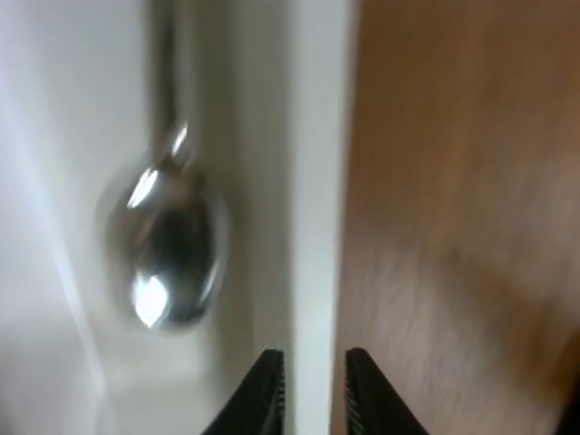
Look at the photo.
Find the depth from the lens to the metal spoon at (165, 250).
176 millimetres
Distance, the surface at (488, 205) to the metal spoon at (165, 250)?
153 millimetres
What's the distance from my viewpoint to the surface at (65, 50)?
142 millimetres
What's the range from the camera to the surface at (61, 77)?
145 millimetres
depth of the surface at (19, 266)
173 millimetres
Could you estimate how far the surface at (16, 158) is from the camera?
157 millimetres
